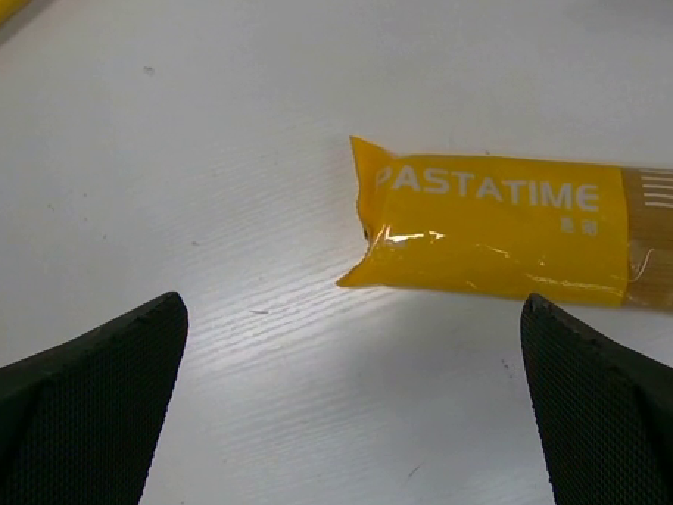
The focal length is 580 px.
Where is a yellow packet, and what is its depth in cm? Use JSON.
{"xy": [498, 225], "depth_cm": 30.9}
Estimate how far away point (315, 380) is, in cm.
33.5
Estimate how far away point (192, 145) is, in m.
0.355
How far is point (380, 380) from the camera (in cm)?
33.4
